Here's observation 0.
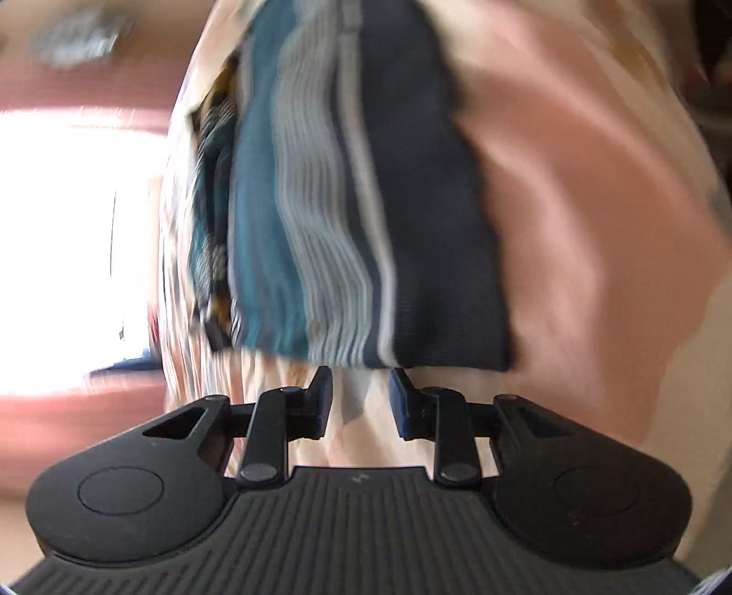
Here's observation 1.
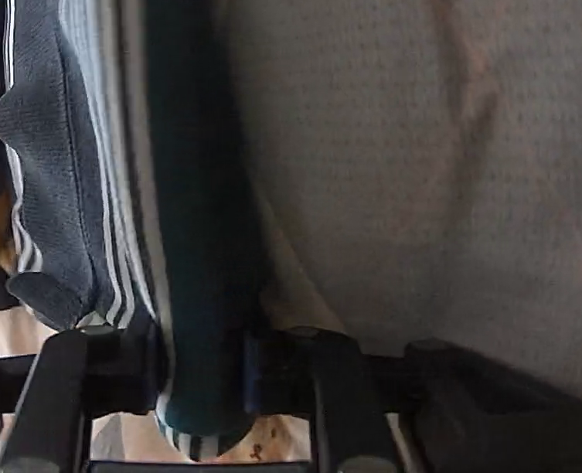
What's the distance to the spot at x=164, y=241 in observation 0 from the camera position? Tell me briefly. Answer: The estimated depth of the spot at x=164, y=241 in observation 0 from the camera is 1012 mm.
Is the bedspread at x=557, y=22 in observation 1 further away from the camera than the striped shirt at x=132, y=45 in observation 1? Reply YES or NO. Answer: NO
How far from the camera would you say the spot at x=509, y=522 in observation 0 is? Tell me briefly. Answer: The spot at x=509, y=522 in observation 0 appears at a camera distance of 44 mm.
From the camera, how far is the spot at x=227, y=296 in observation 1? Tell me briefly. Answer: The spot at x=227, y=296 in observation 1 sits 124 mm from the camera.
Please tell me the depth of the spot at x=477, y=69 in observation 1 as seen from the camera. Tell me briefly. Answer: The spot at x=477, y=69 in observation 1 has a depth from the camera of 90 mm.
